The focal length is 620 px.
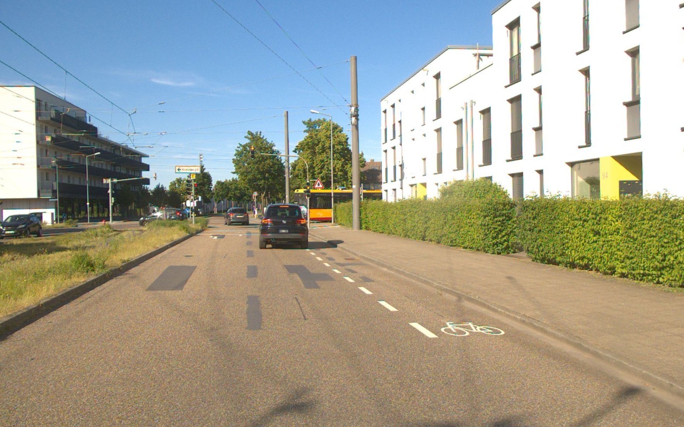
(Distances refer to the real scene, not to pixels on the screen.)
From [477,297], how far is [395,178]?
34930 millimetres

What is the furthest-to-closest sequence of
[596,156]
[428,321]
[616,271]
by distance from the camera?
[596,156], [616,271], [428,321]

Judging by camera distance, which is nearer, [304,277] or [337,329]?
[337,329]

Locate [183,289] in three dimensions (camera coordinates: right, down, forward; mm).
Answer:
(-2924, 1328, 11539)

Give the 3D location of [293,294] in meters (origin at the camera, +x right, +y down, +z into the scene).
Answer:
(-0.85, 1.36, 10.94)

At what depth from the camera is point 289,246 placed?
78.1 ft

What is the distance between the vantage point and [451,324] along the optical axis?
26.5ft

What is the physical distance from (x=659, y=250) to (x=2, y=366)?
984 centimetres

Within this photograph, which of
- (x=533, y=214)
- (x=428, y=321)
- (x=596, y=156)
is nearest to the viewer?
(x=428, y=321)

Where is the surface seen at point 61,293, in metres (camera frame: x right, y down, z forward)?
(-4.49, 1.22, 10.03)

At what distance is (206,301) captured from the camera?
1002 centimetres

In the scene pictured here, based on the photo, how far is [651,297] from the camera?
356 inches

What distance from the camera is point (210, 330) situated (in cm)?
764

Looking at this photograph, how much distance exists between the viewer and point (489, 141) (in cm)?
2727

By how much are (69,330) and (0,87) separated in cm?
8126

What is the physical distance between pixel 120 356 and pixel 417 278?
8.11 m

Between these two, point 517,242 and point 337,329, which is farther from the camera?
point 517,242

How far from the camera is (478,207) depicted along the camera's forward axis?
1840 cm

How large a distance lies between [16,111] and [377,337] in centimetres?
8220

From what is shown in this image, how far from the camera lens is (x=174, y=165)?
4380cm

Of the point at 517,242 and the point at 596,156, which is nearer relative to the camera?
the point at 517,242

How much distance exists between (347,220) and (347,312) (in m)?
33.1

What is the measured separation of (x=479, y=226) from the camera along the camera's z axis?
18400 mm
